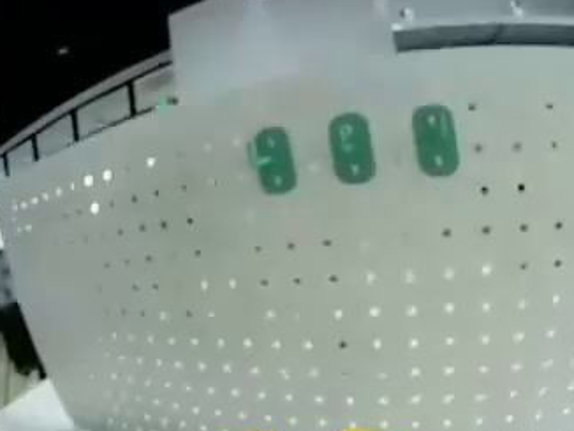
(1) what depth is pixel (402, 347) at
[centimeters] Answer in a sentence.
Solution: From the viewpoint of this photo, pixel (402, 347) is 24.1 cm away.
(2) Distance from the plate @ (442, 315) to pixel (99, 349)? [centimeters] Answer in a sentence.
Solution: The actual distance between pixel (99, 349) and the plate @ (442, 315) is close to 34.0 cm.
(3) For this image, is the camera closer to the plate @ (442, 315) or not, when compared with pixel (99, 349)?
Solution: Yes
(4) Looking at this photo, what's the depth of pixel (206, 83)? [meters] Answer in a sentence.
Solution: In camera coordinates, pixel (206, 83) has a depth of 2.794 m.
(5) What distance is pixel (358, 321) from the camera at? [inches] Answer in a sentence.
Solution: The camera sees pixel (358, 321) at a depth of 9.7 in.
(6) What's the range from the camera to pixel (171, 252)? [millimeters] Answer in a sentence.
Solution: The z-distance from the camera to pixel (171, 252) is 288 mm.
